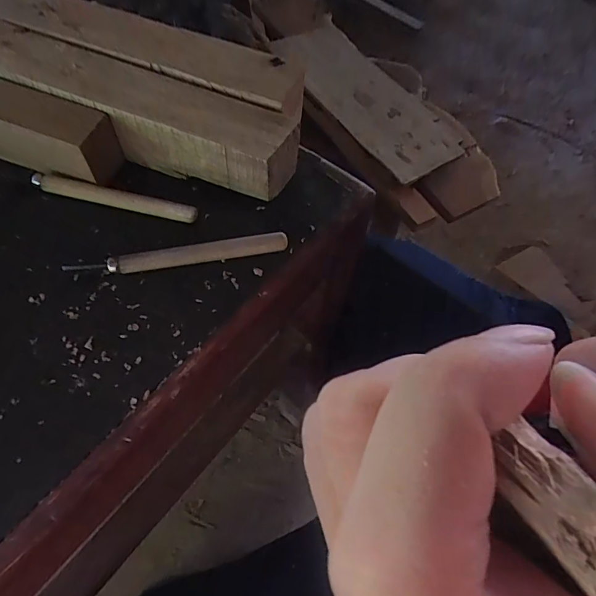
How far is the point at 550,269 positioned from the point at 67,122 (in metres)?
1.231

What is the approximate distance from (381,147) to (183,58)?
1.312 feet

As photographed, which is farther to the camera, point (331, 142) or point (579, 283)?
point (579, 283)

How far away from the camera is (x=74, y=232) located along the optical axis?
0.886ft

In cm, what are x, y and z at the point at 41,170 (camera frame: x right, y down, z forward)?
(-17.3, -8.6, 28.9)

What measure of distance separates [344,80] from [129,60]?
0.459 meters

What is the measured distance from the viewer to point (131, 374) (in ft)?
0.761

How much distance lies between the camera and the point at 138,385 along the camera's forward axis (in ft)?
0.751

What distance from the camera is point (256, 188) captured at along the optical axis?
0.274 meters

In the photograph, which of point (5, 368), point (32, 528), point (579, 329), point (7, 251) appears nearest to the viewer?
point (32, 528)

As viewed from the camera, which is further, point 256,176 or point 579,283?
point 579,283

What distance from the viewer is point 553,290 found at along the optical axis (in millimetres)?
1150

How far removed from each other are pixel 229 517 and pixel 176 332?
724 mm

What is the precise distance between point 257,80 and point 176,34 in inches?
2.75

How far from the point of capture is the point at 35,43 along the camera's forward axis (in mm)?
282

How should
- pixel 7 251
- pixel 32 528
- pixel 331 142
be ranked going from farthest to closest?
pixel 331 142
pixel 7 251
pixel 32 528

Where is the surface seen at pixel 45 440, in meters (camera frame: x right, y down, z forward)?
(-0.126, 0.071, 0.213)

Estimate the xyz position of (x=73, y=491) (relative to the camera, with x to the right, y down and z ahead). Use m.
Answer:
(-0.107, 0.092, 0.203)

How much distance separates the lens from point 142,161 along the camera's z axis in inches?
11.61

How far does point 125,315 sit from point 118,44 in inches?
7.29

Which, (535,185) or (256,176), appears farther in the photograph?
(535,185)

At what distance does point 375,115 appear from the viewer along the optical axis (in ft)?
2.179

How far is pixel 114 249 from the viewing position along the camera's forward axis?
0.269 meters
